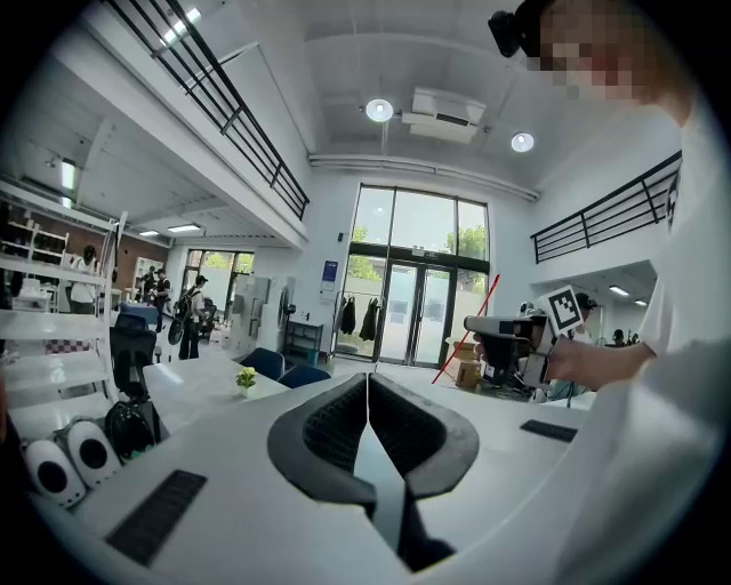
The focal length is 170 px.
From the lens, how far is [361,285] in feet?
14.298

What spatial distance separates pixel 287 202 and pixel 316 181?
156.6 centimetres

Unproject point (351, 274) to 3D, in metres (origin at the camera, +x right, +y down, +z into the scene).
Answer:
(-0.407, -0.431, 4.395)

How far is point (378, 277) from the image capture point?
436.6 cm

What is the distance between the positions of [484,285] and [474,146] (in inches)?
164.54

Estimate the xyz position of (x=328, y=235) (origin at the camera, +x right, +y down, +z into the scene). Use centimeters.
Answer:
(-98.9, -142.4, 423.7)

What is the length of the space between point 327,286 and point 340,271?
1.599 feet

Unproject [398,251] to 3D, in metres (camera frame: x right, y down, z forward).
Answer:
(0.807, -1.034, 4.390)

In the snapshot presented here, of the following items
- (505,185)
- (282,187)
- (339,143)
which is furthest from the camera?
(339,143)

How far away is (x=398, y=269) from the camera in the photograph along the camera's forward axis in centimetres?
440.9

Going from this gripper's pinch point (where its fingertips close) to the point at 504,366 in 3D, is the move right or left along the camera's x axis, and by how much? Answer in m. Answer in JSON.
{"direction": "right", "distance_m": 0.240}

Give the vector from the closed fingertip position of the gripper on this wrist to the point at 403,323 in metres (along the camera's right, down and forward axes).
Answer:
(0.921, 0.770, 4.163)

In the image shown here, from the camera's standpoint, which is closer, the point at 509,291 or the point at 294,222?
the point at 294,222

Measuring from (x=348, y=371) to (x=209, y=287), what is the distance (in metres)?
5.431

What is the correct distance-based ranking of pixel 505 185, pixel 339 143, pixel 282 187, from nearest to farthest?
1. pixel 282 187
2. pixel 505 185
3. pixel 339 143

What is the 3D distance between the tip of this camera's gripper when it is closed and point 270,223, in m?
3.417

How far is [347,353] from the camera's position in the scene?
13.999 ft

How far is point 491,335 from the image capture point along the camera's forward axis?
24.0 centimetres

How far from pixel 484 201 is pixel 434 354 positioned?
4.802 m

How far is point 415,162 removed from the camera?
12.688 ft

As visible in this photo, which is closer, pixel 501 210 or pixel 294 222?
pixel 294 222

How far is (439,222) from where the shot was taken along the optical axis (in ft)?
14.674

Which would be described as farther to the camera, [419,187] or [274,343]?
[419,187]

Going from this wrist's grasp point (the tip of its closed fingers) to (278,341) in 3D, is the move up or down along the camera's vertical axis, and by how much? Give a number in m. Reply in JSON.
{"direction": "down", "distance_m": 1.062}

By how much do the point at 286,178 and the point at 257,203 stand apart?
144.0cm

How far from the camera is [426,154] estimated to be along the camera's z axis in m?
3.916

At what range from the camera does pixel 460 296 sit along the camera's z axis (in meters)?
4.240
